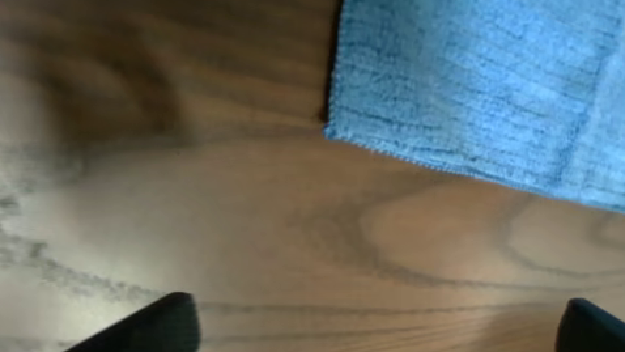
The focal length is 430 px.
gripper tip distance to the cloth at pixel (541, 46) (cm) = 15.8
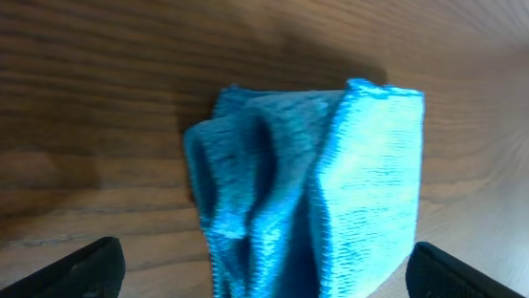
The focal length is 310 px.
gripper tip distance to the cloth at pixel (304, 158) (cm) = 4.0
